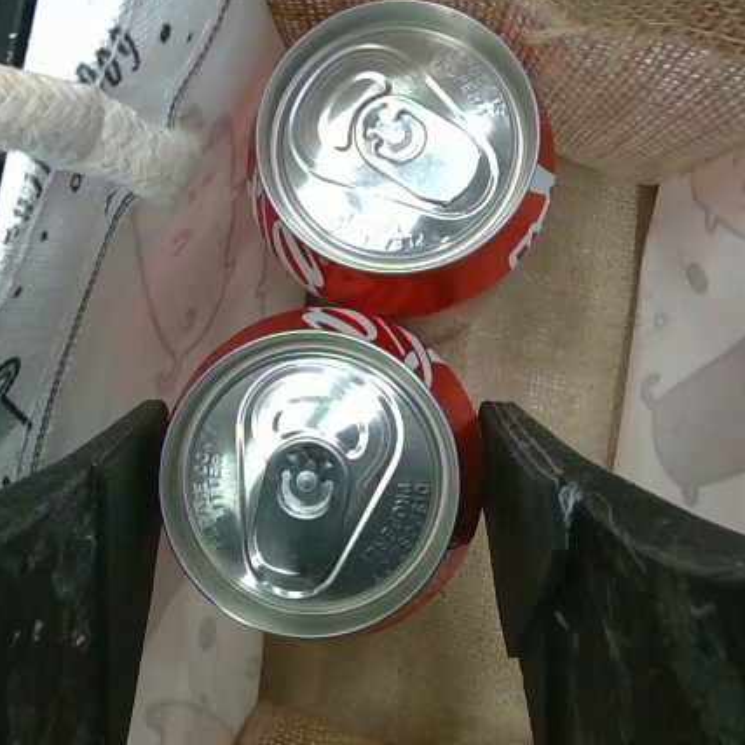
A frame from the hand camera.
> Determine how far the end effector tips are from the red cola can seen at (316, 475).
I estimate 2.9 centimeters.
